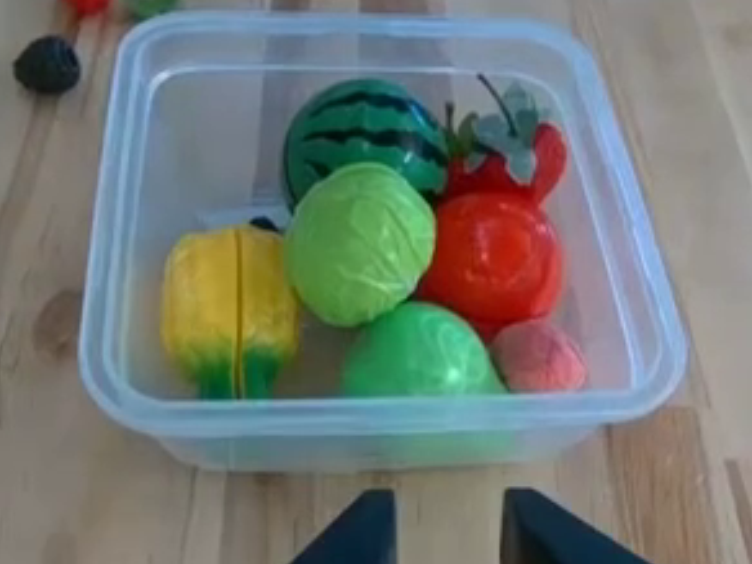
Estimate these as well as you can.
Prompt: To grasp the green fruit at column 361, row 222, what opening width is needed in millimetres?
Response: Around 49 millimeters across.

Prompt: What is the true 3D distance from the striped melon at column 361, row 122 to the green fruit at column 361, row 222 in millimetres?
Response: It's about 58 millimeters.

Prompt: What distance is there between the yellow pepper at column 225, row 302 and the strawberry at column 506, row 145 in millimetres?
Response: It comes to 118 millimeters.

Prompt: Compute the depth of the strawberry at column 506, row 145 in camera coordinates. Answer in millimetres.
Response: Maybe 304 millimeters.

